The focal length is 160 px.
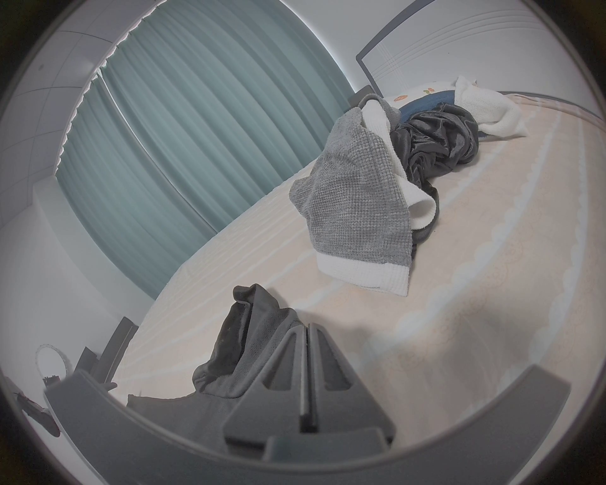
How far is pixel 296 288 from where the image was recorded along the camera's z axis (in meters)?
0.196

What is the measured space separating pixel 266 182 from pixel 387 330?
1384mm

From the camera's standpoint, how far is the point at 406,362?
79mm

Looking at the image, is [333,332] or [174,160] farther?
[174,160]

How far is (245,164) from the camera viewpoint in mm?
1217

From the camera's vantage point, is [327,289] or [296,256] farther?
[296,256]

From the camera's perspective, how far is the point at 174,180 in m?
1.167

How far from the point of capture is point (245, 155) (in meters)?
1.182

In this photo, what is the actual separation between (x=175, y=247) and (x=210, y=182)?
0.831 meters

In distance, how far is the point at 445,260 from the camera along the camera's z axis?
110 mm

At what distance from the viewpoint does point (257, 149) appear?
1.174 m

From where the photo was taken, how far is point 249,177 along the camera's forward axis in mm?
1273

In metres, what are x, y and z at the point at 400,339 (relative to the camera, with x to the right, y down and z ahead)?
(0.067, 0.067, 0.092)

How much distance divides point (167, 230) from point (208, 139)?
989 mm

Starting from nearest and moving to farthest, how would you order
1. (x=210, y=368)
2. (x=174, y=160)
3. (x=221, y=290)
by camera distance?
1. (x=210, y=368)
2. (x=221, y=290)
3. (x=174, y=160)

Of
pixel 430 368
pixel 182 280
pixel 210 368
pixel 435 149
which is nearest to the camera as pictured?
pixel 430 368

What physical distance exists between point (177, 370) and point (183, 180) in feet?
4.908

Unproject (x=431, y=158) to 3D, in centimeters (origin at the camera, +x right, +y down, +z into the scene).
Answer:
(16.9, -11.0, 16.4)

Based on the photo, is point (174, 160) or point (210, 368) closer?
point (210, 368)

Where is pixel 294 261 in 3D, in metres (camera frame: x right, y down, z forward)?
(-0.013, 0.028, 0.244)

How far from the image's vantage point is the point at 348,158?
137 mm

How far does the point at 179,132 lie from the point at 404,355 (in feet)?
5.614

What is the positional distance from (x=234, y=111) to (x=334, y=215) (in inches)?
55.18
